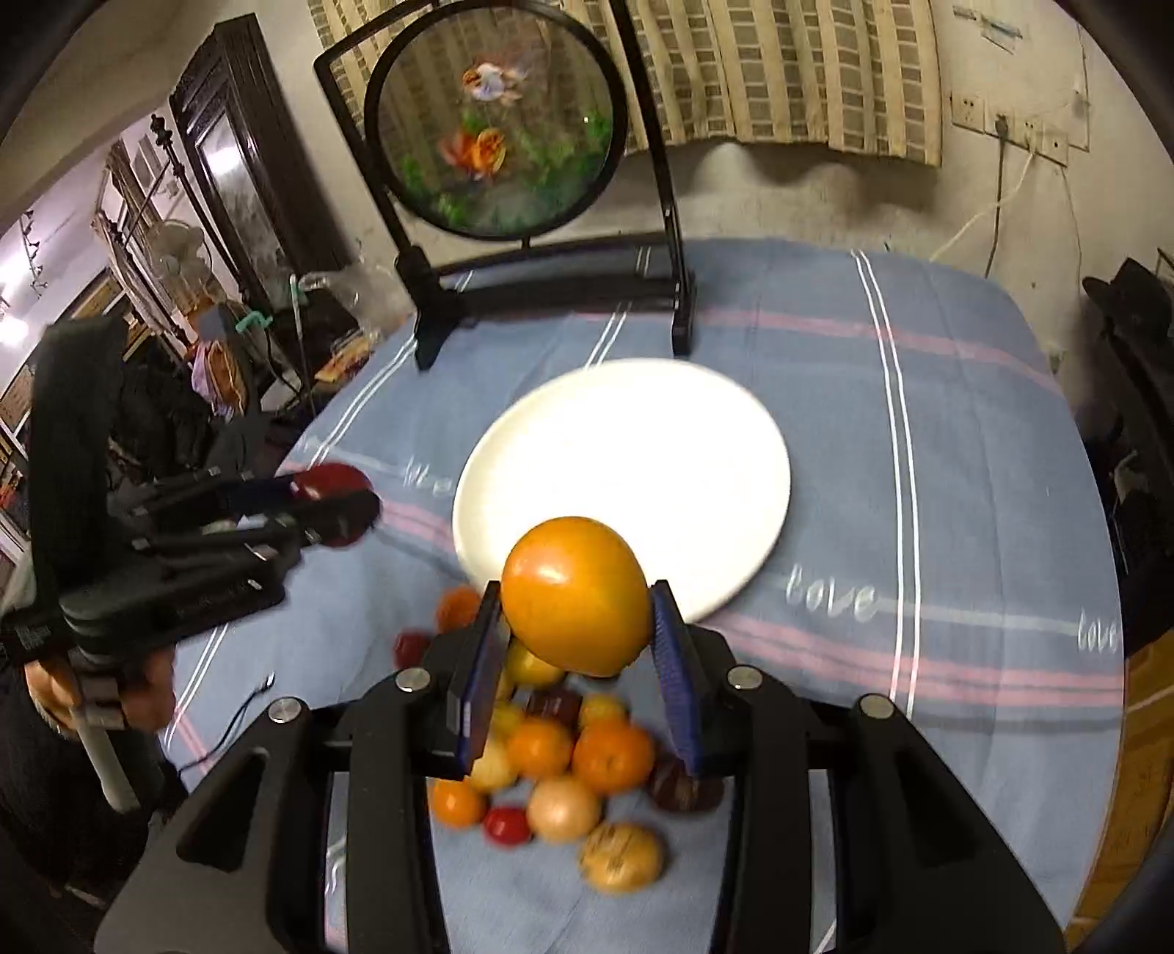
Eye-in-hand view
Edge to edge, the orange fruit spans 0.041 metres.
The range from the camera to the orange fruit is 0.097 metres.
